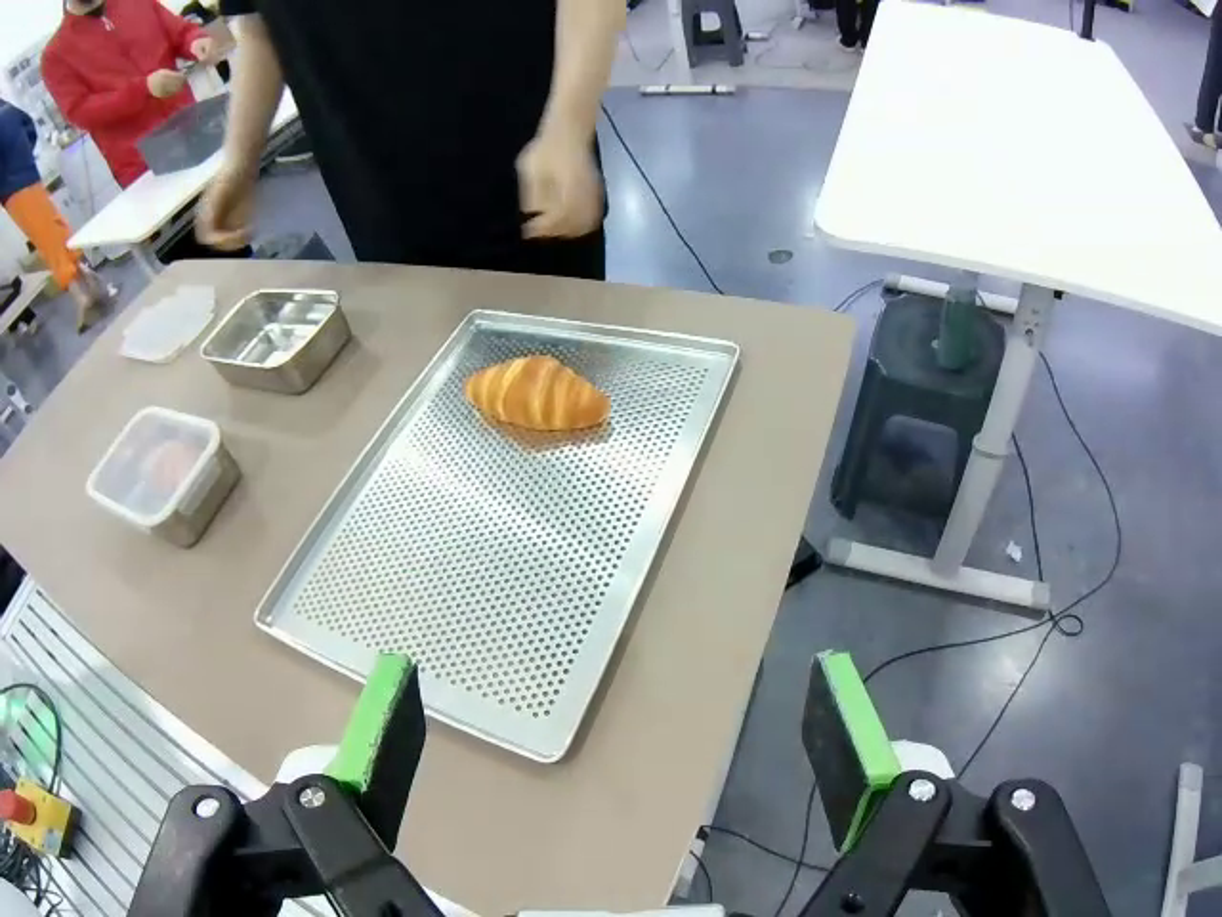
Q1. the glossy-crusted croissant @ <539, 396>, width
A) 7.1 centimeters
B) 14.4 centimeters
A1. A) 7.1 centimeters

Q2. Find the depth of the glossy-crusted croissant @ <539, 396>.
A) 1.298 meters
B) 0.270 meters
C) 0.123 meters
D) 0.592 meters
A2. D) 0.592 meters

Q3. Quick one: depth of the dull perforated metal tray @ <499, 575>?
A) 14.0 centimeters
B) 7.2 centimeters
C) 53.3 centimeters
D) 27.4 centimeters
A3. C) 53.3 centimeters

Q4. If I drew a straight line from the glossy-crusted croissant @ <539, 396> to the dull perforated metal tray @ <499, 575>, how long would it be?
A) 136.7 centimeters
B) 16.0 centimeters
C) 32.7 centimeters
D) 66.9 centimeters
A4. B) 16.0 centimeters

